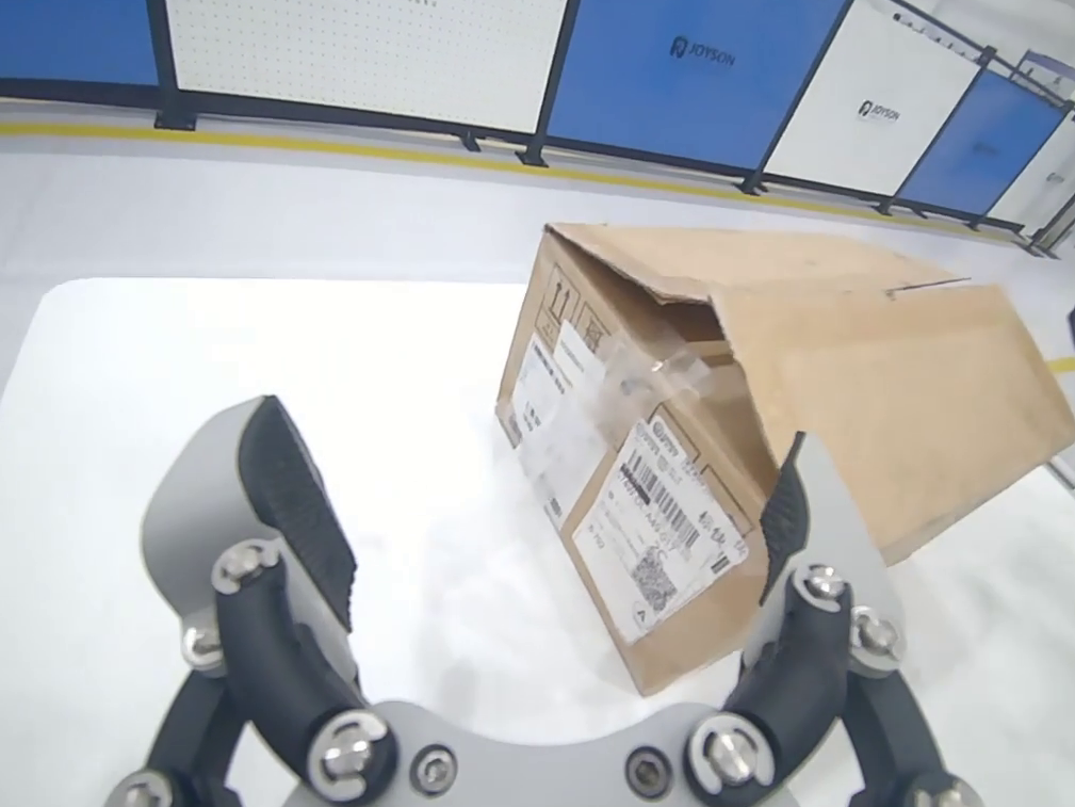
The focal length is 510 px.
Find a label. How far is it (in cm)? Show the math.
Position in the image: (653, 539)
Edges: (607, 474), (690, 599)
Span in pixels = √((690 − 607)² + (599 − 474)²) = 150 px
Actual span ≈ 7.3 cm
Depth = focal length × actual span ÷ span in pixels = 510 × 7.3 ÷ 150 = 24.8 cm
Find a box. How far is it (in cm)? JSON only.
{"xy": [668, 364], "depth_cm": 23.0}
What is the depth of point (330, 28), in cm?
188.2
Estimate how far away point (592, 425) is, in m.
0.279
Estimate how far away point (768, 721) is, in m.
0.066
